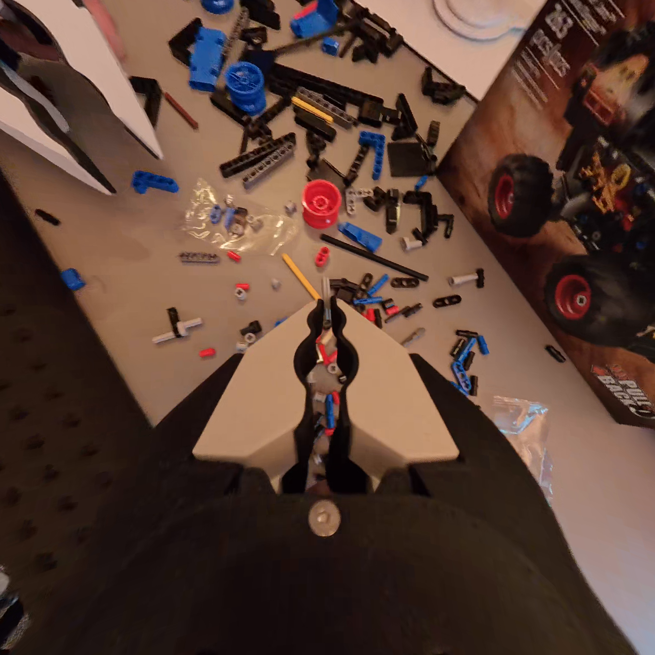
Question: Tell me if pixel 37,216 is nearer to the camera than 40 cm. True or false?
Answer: true

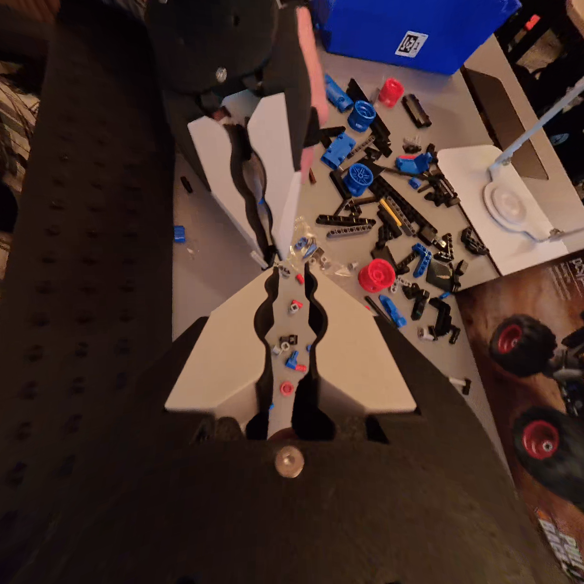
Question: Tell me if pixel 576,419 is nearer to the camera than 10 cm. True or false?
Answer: false

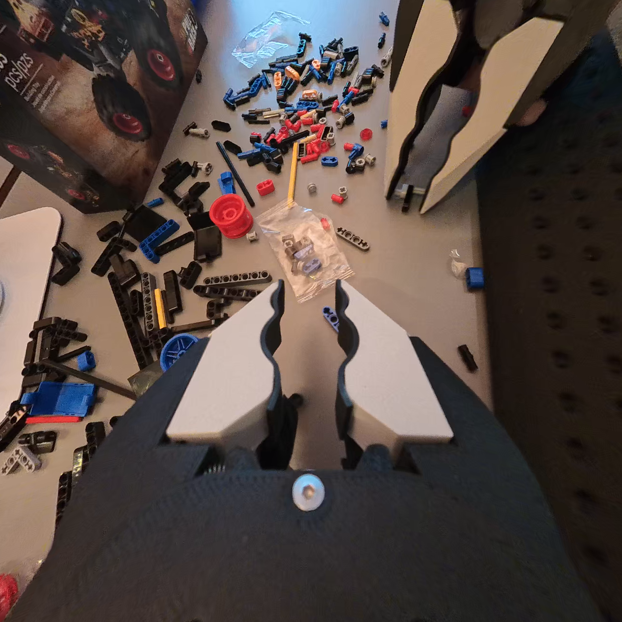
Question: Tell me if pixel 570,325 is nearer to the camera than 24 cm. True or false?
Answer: true

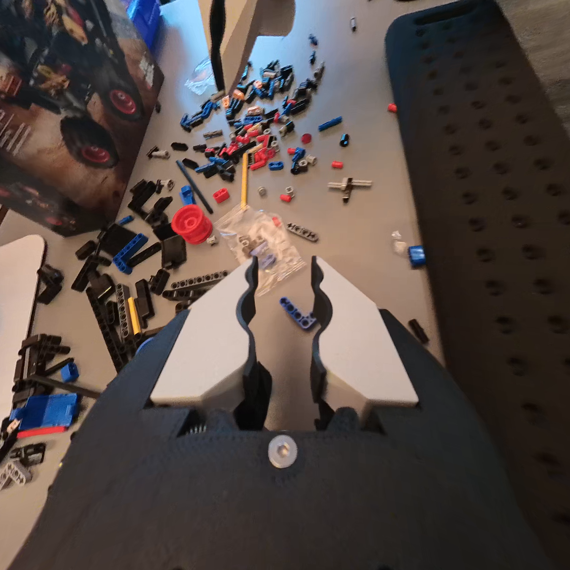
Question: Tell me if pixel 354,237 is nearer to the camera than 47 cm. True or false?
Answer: true

